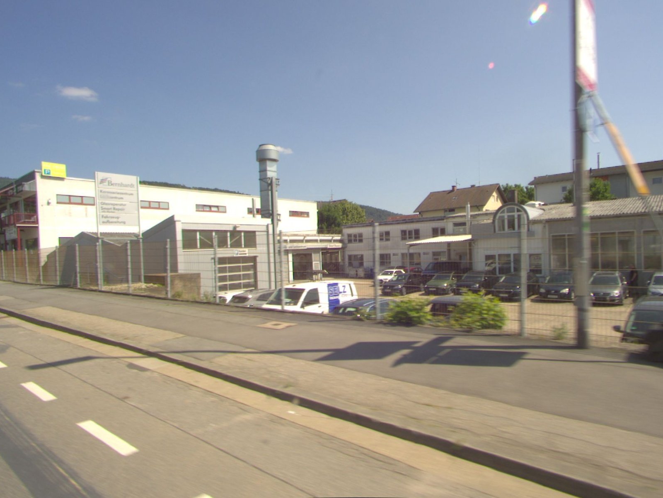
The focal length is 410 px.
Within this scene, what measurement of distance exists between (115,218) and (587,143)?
1726cm

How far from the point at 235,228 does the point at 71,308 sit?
1352 cm

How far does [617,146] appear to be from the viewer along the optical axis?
4.32 meters

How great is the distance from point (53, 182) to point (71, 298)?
34.2 metres

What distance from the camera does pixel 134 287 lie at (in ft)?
54.8

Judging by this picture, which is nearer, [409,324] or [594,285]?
[594,285]

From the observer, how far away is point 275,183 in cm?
2680

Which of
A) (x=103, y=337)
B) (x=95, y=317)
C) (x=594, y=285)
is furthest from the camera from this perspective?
(x=95, y=317)

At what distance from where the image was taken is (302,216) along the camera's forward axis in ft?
214

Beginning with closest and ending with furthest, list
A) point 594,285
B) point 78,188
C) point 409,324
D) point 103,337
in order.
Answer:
point 594,285 < point 409,324 < point 103,337 < point 78,188

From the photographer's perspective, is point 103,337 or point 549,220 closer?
point 103,337

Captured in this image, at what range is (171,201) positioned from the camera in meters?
49.5

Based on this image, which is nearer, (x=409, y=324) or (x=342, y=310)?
(x=409, y=324)

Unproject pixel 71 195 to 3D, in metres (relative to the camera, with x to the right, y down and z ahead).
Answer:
(-25.60, -5.08, 42.04)

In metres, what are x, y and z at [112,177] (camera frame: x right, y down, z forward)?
(-8.91, -2.78, 17.23)

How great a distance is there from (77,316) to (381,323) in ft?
24.3

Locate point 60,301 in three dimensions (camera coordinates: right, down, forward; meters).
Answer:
(-8.07, 1.52, 12.65)

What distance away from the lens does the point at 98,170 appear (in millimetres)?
16822

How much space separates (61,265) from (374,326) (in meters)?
17.0

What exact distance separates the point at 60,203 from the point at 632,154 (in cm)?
4738

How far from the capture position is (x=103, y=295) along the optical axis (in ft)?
44.1

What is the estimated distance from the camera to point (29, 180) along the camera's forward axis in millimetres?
39495

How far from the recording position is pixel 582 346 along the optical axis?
12.0 m
